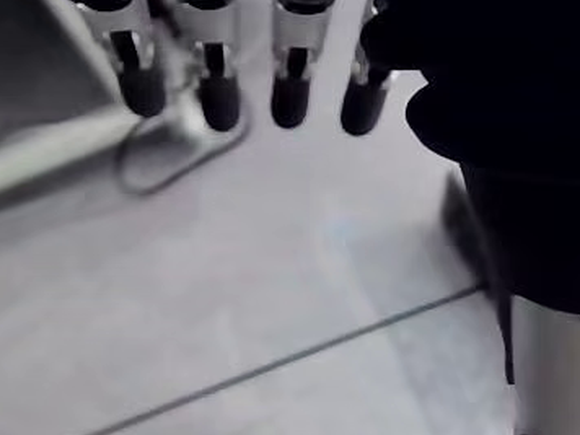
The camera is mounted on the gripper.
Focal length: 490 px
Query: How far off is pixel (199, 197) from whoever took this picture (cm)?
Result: 74.0 cm
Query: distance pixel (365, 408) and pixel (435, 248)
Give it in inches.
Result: 8.7 in
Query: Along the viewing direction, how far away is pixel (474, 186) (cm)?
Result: 11.5 cm
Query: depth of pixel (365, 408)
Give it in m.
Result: 0.570 m
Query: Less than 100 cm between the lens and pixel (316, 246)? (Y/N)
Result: Y
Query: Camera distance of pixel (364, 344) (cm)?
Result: 60.4 cm
